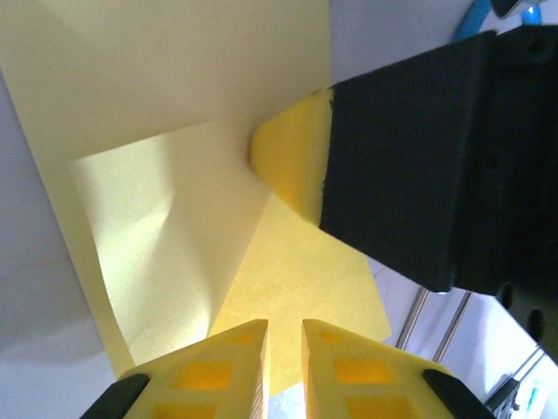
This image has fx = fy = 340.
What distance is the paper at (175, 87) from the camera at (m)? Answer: It's 0.097 metres away.
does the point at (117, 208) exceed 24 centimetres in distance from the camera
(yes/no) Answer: No
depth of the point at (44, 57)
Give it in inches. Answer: The camera is 3.1 inches from the point at (44, 57).
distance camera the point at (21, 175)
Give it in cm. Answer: Its depth is about 8.0 centimetres.
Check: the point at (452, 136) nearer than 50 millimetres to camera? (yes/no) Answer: No
